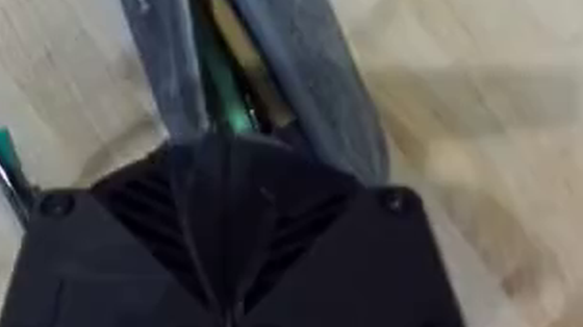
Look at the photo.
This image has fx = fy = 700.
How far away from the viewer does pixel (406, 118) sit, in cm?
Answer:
approximately 36.0 cm
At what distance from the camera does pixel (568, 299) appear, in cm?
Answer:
approximately 37.5 cm
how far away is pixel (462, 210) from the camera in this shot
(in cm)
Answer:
approximately 36.7 cm
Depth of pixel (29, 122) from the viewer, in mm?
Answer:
approximately 354 mm
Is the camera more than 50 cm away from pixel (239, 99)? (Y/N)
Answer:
N
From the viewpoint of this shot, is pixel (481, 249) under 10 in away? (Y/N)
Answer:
N
